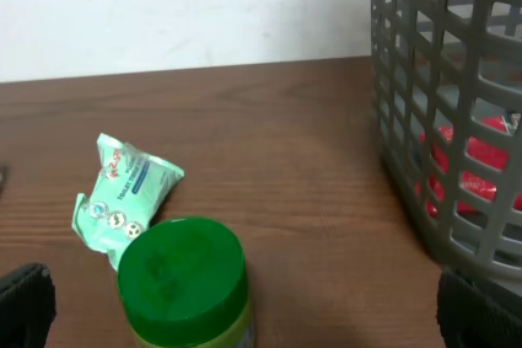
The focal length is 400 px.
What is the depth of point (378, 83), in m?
0.334
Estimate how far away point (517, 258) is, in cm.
24.2
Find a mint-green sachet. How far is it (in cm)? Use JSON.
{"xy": [138, 177], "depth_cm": 33.7}
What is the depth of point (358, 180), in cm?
37.4
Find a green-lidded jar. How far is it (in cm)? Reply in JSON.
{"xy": [182, 269], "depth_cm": 20.3}
